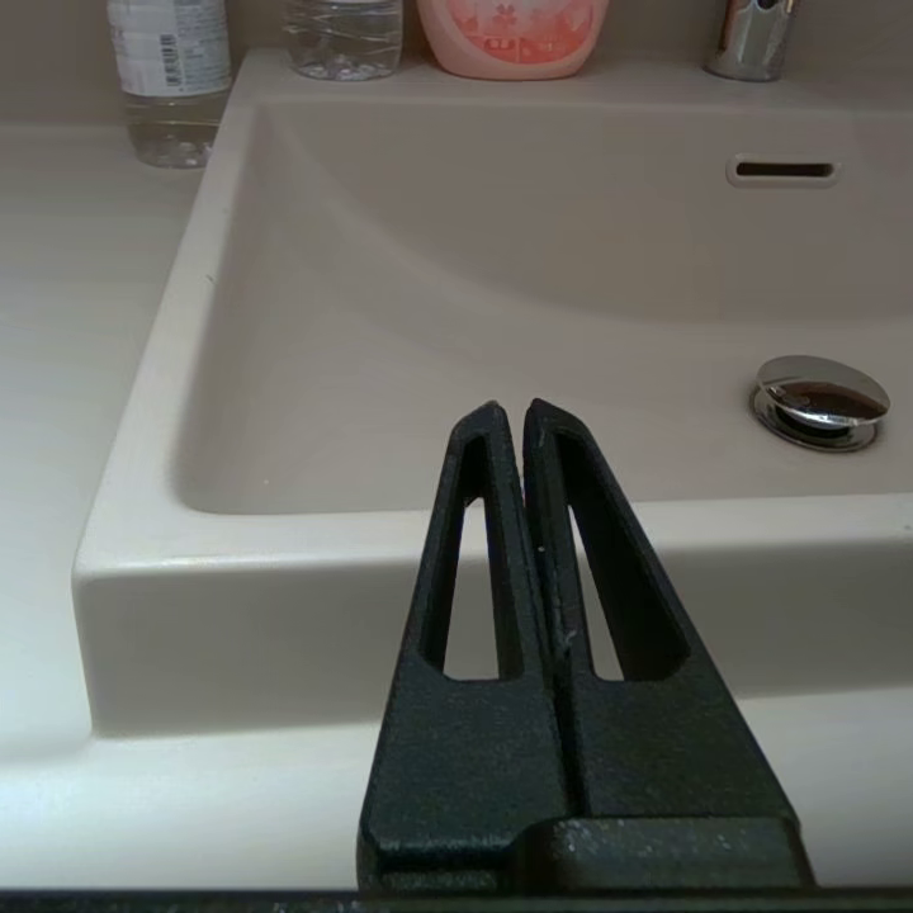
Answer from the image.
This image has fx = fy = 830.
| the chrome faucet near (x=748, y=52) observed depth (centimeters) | 48 |
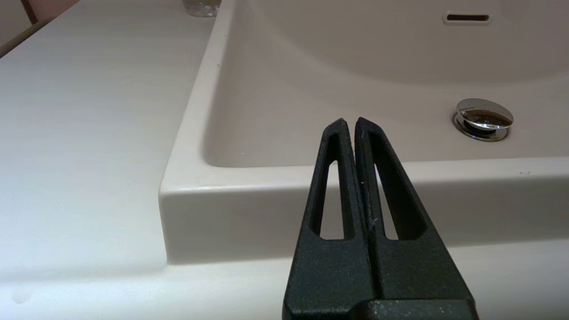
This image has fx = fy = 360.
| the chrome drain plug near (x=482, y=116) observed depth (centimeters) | 42 |
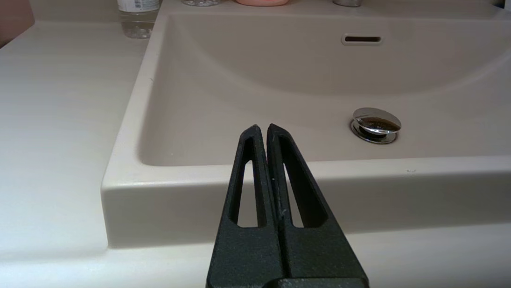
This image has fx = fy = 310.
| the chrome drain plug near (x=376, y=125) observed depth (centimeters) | 41 |
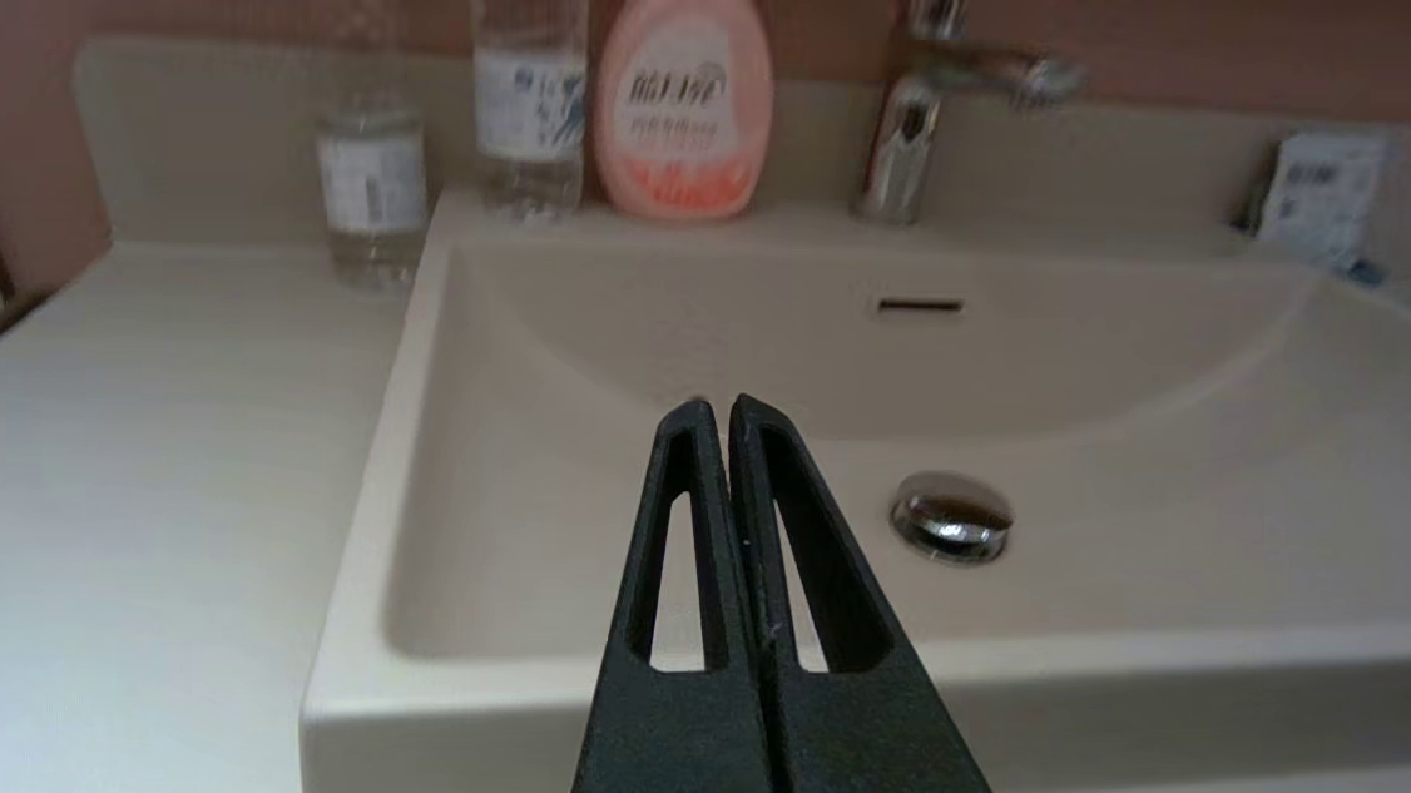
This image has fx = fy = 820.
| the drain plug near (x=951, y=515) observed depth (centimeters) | 46 |
